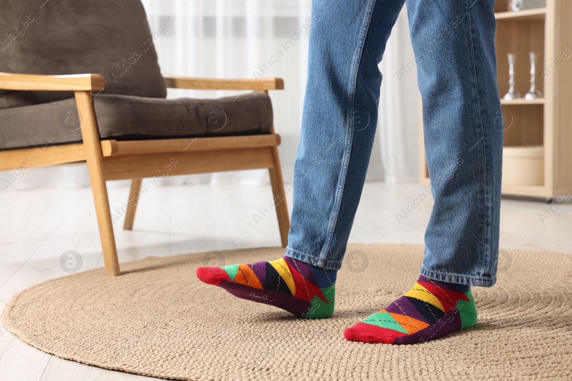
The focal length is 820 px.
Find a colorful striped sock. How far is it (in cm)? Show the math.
Pixel: (278, 284)
Edge pixels: (197, 271), (334, 295)
Size in the image = √((334 − 197)² + (295 − 271)²) = 139 px
Real size ≈ 27.4 cm
Depth = focal length × real size ÷ size in the image = 820 × 27.4 ÷ 139 = 161.6 cm
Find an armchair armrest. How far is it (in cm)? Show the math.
Pixel: (223, 83)
Edge pixels: (165, 82), (283, 84)
Size in the image = √((283 − 165)² + (84 − 82)²) = 118 px
Real size ≈ 35.9 cm
Depth = focal length × real size ÷ size in the image = 820 × 35.9 ÷ 118 = 249.5 cm
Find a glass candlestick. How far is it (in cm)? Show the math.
Pixel: (533, 79)
Edge pixels: (532, 51), (533, 99)
Size in the image = √((533 − 532)² + (99 − 51)²) = 48 px
Real size ≈ 19.0 cm
Depth = focal length × real size ÷ size in the image = 820 × 19.0 ÷ 48 = 324.6 cm
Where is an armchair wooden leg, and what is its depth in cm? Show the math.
Pixel: (98, 180)
Edge pixels: (82, 91), (113, 274)
Size in the image = √((113 − 82)² + (274 − 91)²) = 186 px
Real size ≈ 46.2 cm
Depth = focal length × real size ÷ size in the image = 820 × 46.2 ÷ 186 = 203.7 cm
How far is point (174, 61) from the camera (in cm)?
393.5
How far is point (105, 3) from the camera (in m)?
2.552
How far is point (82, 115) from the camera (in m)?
2.018
